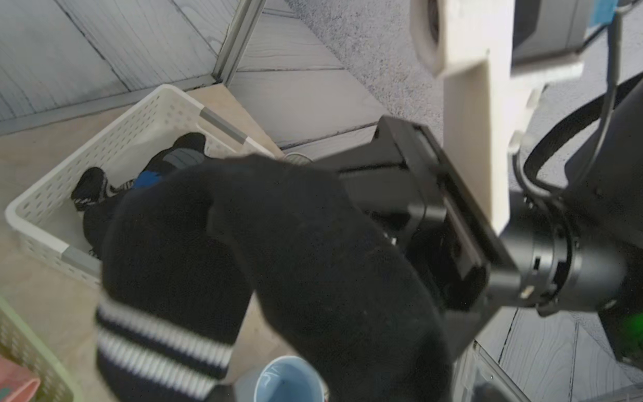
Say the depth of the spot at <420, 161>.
~0.137 m
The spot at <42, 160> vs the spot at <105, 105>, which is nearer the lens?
the spot at <42, 160>
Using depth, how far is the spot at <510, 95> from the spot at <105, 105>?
~0.640 m
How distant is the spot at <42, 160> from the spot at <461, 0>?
~0.563 m
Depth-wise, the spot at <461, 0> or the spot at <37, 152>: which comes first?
the spot at <461, 0>
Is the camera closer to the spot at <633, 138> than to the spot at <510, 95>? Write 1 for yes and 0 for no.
0
